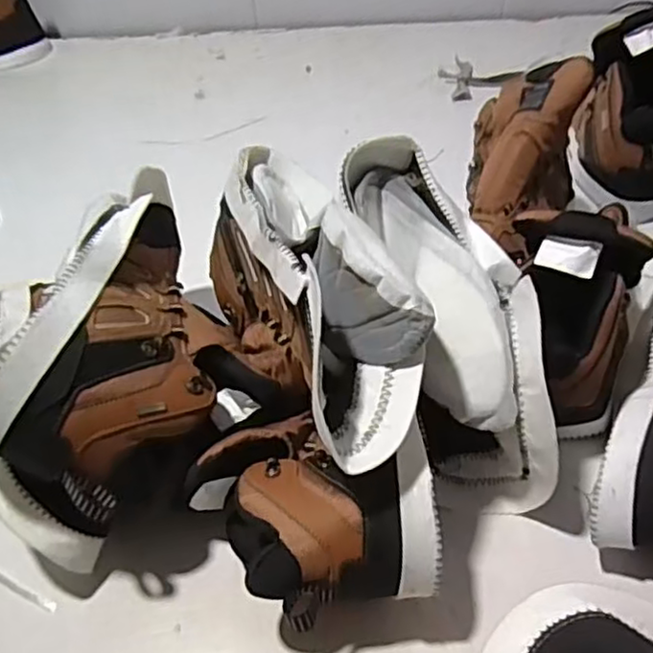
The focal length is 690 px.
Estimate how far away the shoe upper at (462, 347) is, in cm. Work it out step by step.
Opposite edges: (403, 135), (529, 512)
True span ≈ 28.8 cm
Apparent span = √((529 − 403)² + (512 − 135)²) = 397 px
Depth = focal length × true span ÷ apparent span = 690 × 28.8 ÷ 397 = 50.1 cm
